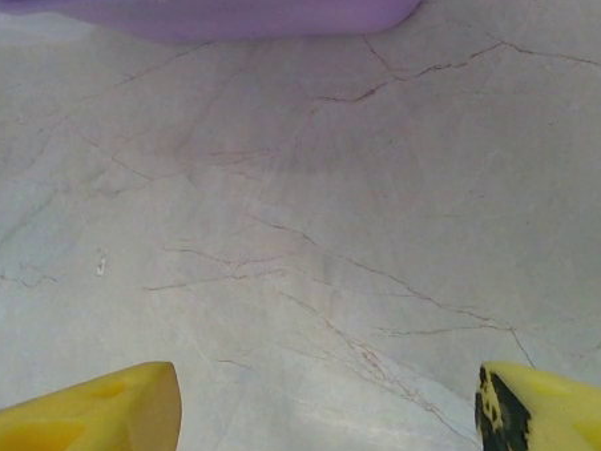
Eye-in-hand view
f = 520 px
Pick the farther one: the spot at x=122, y=252 or the spot at x=460, y=429. Answer: the spot at x=122, y=252
Where along the depth axis is the spot at x=245, y=349, counting from the camera? Answer: approximately 8.3 inches
Tell me which of the spot at x=198, y=81 and the spot at x=76, y=254 sits nearer to the lens. Answer: the spot at x=198, y=81
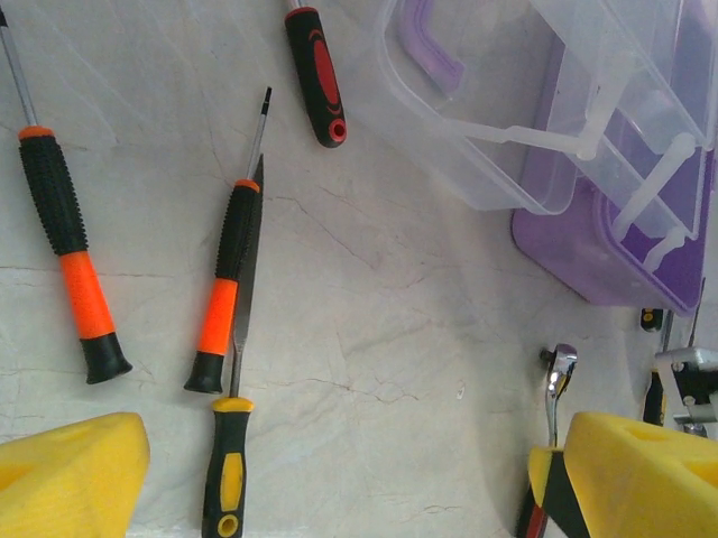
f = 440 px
Pick the farther one: the spot at x=475, y=506 or the spot at x=627, y=149. Answer: the spot at x=475, y=506
Where along the depth axis is the spot at x=504, y=470, counting from the camera? Answer: approximately 12.0 inches
Tell me which of the spot at x=585, y=100 and the spot at x=419, y=432 sits nearer to the lens. Answer: the spot at x=585, y=100
